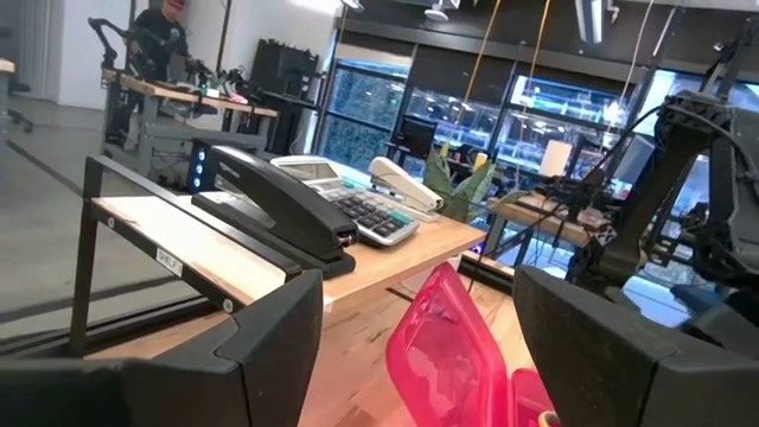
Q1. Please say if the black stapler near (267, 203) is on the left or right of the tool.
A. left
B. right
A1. A. left

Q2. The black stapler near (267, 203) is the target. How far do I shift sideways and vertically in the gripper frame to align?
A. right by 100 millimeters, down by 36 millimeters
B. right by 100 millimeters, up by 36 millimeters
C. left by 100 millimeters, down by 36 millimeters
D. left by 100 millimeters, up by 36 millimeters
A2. C. left by 100 millimeters, down by 36 millimeters

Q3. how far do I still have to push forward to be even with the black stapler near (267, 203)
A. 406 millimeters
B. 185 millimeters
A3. B. 185 millimeters

